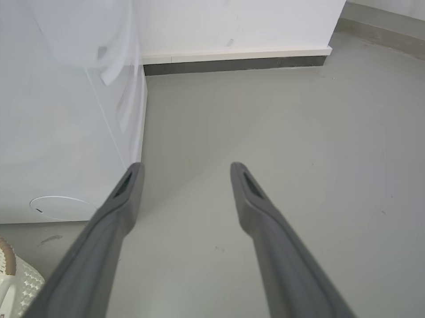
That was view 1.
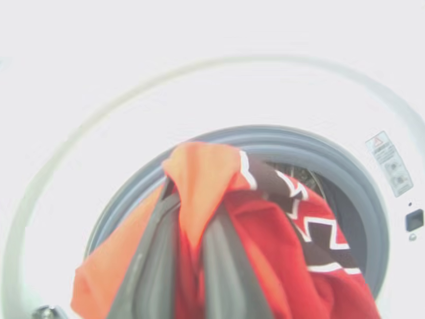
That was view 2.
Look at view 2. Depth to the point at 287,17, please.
18.0 cm

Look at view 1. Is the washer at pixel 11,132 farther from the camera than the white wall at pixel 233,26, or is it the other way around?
The white wall

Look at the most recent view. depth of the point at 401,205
26.3 cm

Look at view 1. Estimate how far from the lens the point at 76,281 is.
5.5 cm

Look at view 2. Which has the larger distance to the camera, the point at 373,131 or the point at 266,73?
The point at 373,131

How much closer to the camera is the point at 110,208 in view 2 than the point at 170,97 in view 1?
53.8 cm

